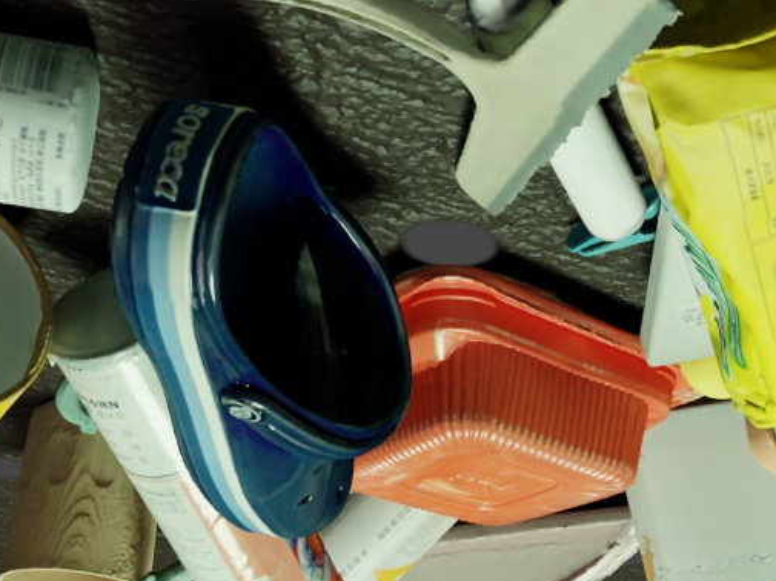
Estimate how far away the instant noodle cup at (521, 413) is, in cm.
70.0
